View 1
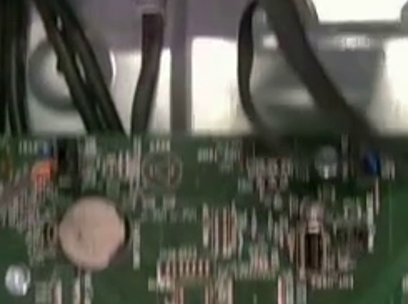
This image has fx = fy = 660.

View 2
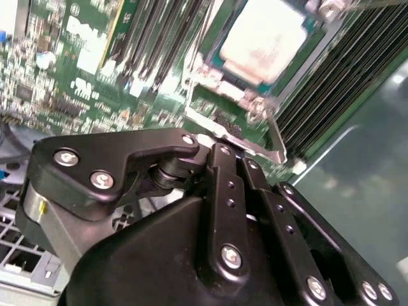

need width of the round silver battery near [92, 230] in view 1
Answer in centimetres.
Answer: roughly 2 centimeters
